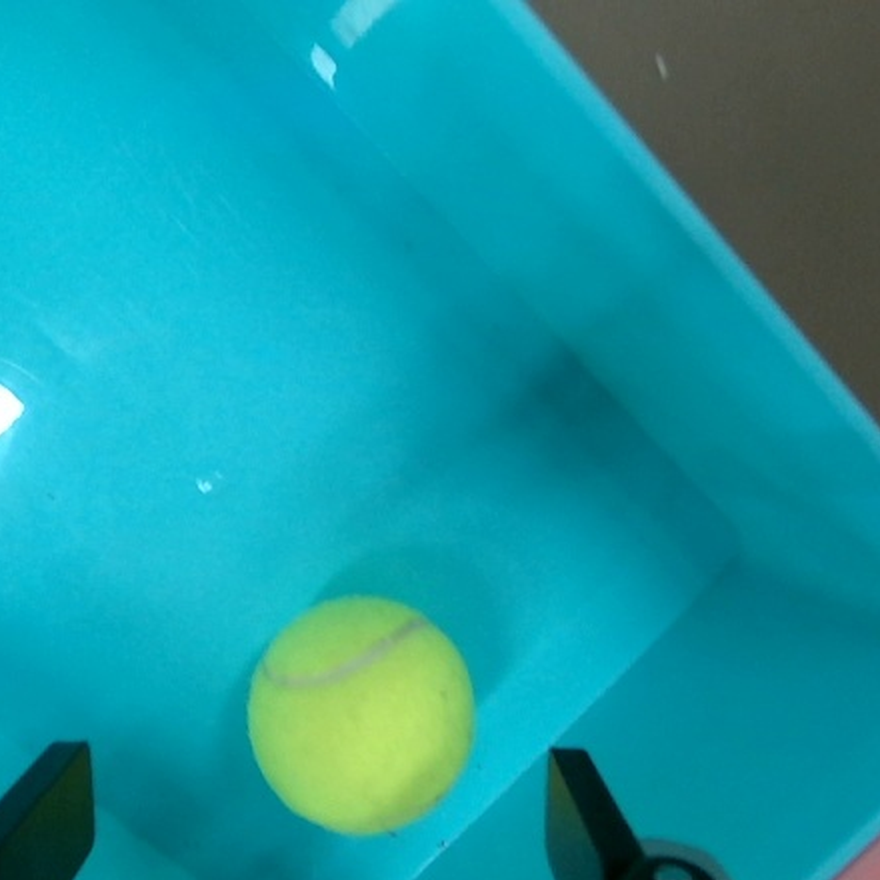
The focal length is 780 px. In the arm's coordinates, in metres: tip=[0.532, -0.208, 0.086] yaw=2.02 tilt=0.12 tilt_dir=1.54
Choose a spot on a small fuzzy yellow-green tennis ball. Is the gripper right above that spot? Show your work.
Small fuzzy yellow-green tennis ball: at (361, 705)
Spot straight below the gripper: (315, 647)
Error right in the image ≈ 0.013 m
Error up in the image ≈ -0.013 m
Image right, in the arm's axes = (cos(yaw), sin(yaw)) = (cos(2.02), sin(2.02)) = (-0.434, 0.901)
Image up, in the arm's axes = (-sin(yaw), cos(yaw)) = (-0.901, -0.434)
Move = error right · image right + error up · image up = 0.013 · (-0.434, 0.901) + (-0.013) · (-0.901, -0.434) = (0.006, 0.017) m
Target = tip + move = (0.532, -0.208) + (0.006, 0.017) = (0.538, -0.191) m
Length of the move = √(0.006² + 0.017²) = 0.018 m
Lined up (within 0.02 m)? 0.018 < 0.02, so yes
